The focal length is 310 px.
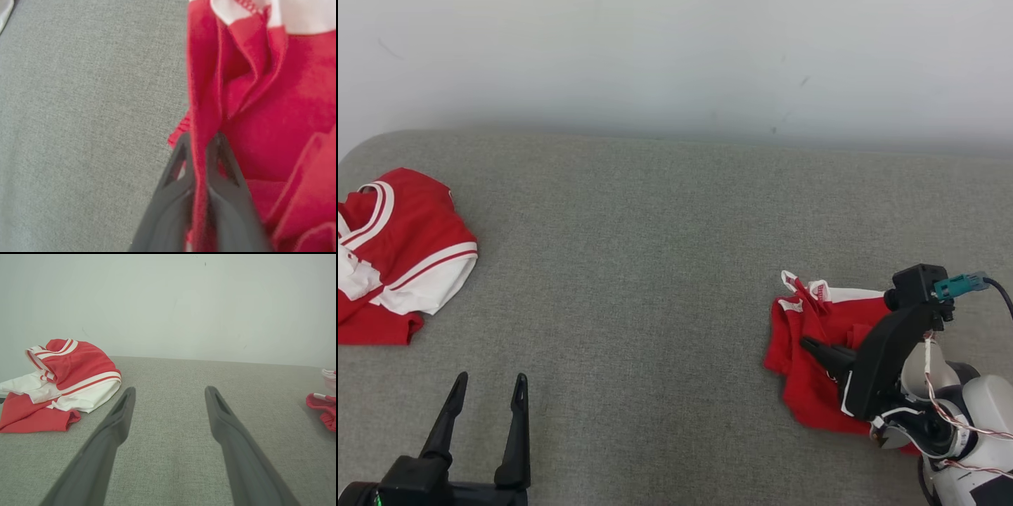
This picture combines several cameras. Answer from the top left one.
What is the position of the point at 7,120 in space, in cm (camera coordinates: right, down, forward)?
(-17.0, -0.6, 35.5)

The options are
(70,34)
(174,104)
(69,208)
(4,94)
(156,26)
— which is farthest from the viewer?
(4,94)

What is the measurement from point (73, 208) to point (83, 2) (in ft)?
0.624

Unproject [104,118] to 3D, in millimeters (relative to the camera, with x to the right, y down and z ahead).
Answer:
(-47, -5, 242)

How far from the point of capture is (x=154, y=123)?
208mm

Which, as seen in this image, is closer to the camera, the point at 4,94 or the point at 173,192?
the point at 173,192

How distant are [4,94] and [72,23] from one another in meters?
0.131

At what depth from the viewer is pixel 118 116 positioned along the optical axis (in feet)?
0.762

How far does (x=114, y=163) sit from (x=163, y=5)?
12.1cm

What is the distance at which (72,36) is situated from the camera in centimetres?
30.1

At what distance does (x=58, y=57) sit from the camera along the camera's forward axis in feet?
1.009

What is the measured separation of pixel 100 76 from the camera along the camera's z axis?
257 mm

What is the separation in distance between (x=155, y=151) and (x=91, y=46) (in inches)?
4.92

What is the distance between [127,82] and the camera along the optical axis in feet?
0.770

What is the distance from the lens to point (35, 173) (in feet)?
0.967

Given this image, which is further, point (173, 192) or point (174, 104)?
point (174, 104)

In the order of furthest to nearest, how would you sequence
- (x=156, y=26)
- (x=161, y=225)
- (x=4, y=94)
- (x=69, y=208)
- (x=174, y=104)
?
(x=4, y=94), (x=69, y=208), (x=156, y=26), (x=174, y=104), (x=161, y=225)

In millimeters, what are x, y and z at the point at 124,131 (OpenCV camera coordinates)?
(-29, 4, 224)

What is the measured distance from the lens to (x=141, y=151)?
0.211 meters

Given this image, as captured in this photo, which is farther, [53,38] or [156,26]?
[53,38]

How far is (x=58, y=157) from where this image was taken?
27.3 cm

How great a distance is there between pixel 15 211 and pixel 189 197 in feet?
0.922

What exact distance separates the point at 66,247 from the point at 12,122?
0.162 meters
